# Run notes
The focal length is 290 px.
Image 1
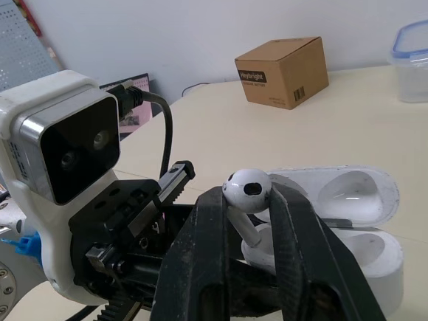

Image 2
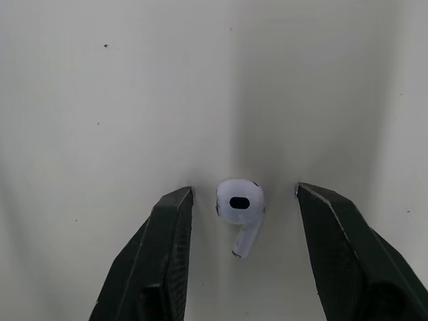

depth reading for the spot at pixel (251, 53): 3.6 inches.
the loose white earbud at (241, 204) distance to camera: 4.1 inches.
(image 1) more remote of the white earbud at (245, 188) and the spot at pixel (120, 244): The spot at pixel (120, 244).
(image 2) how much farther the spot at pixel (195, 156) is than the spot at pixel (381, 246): 1.6 inches.
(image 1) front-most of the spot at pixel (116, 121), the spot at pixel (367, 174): The spot at pixel (367, 174).
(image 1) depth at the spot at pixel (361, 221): 3.8 inches.
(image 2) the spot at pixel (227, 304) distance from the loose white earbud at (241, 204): 1.9 inches.
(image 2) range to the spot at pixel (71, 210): 4.5 inches.
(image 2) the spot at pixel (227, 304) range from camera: 4.7 inches.
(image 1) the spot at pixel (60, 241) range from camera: 5.2 inches.
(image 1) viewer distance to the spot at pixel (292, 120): 20.4 inches.
